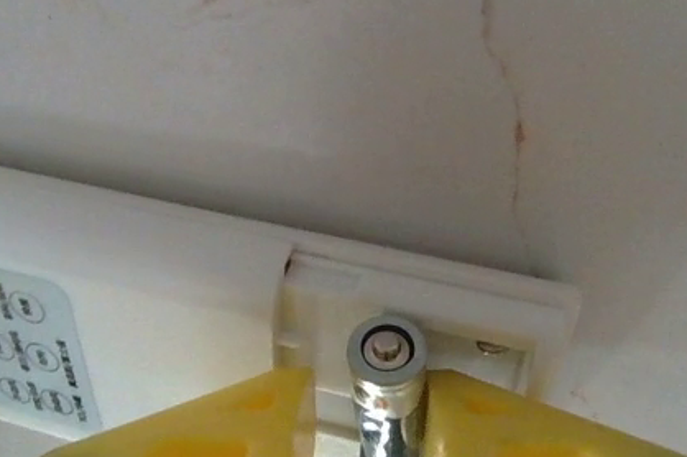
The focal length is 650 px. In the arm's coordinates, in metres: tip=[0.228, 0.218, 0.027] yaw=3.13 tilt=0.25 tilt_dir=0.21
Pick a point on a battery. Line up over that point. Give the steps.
Battery: pixel (387, 352)
Spot straight below the gripper: (369, 398)
Error right in the image ≈ 0.003 m
Error up in the image ≈ 0.013 m
Image right, in the arm's axes = (cos(yaw), sin(yaw)) = (cos(3.13), sin(3.13)) = (-1.000, 0.012)
Image up, in the arm's axes = (-sin(yaw), cos(yaw)) = (-0.012, -1.000)
Move = error right × image right + error up × image up = 0.003 × (-1.000, 0.012) + 0.013 × (-0.012, -1.000) = (-0.003, -0.013) m
Target = tip + move = (0.228, 0.218) + (-0.003, -0.013) = (0.225, 0.205) m
Distance to move = √((-0.003)² + (-0.013)²) = 0.013 m
Lined up before the move (within 0.02 m)? 0.013 < 0.02, so yes
